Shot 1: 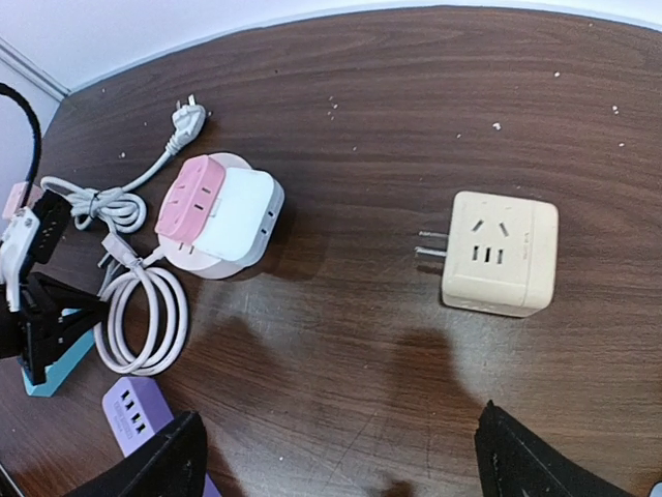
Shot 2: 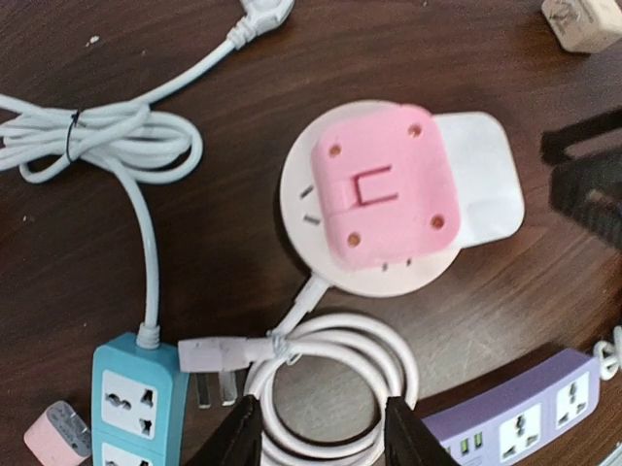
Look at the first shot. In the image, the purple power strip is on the left.
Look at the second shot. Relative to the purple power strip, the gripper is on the left.
